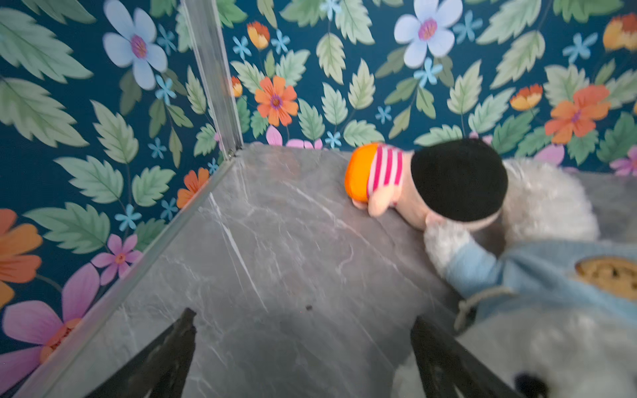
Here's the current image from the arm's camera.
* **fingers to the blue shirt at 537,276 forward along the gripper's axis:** 0.044 m.
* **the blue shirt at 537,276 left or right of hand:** Right.
